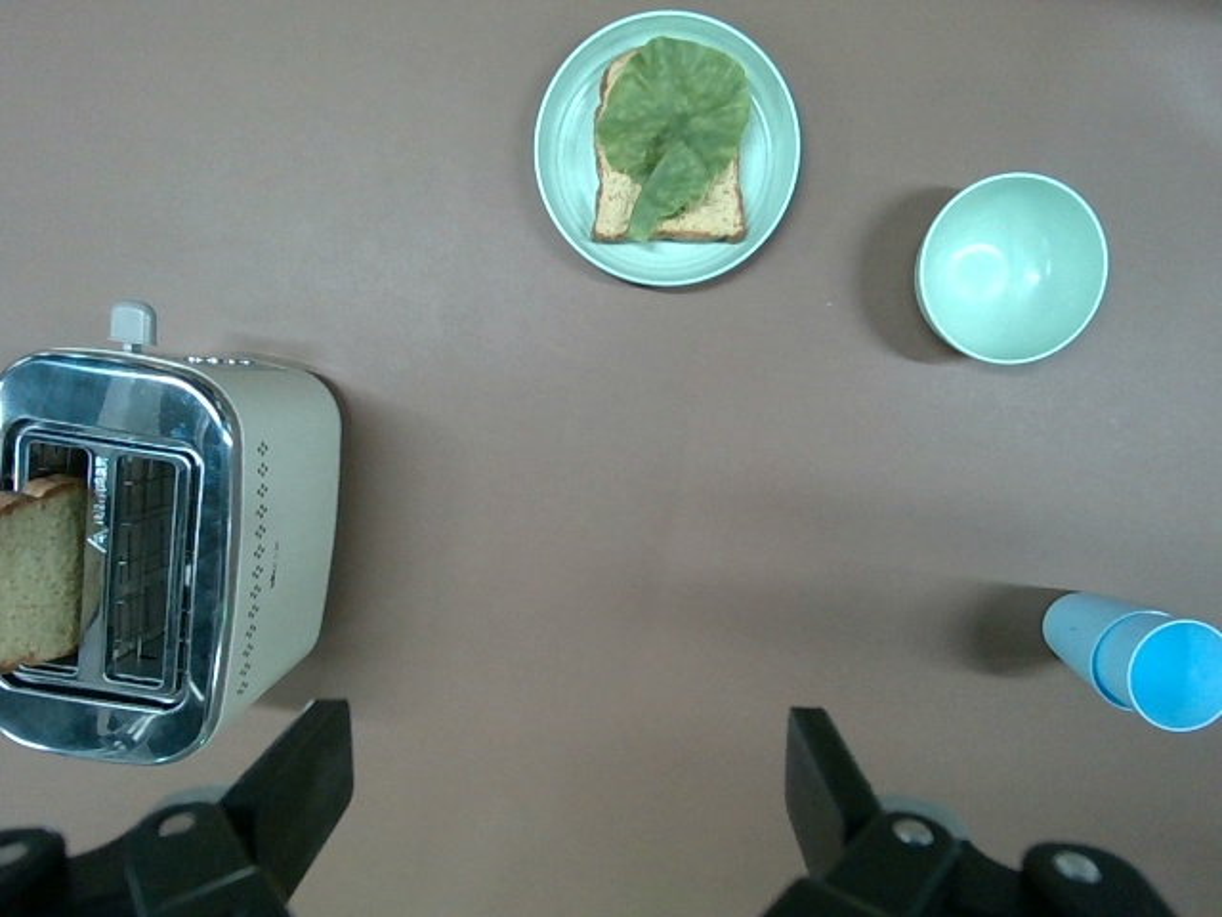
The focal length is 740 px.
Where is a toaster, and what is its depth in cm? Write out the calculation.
Pixel: (205, 457)
Edges: (170, 356), (170, 759)
Size in the image = 759 - 356 = 403 px
Physical size ≈ 24.9 cm
Distance from the camera = focal length * physical size / size in the image = 740 * 24.9 / 403 = 45.7 cm
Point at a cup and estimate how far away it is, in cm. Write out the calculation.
Pixel: (1152, 663)
Edges: (1121, 707), (1149, 608)
Size in the image = sqrt((1149 - 1121)^2 + (707 - 608)^2) = 103 px
Physical size ≈ 7.4 cm
Distance from the camera = focal length * physical size / size in the image = 740 * 7.4 / 103 = 53.2 cm
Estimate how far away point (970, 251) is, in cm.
56.9
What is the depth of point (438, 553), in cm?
61.5
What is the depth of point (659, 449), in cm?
60.2
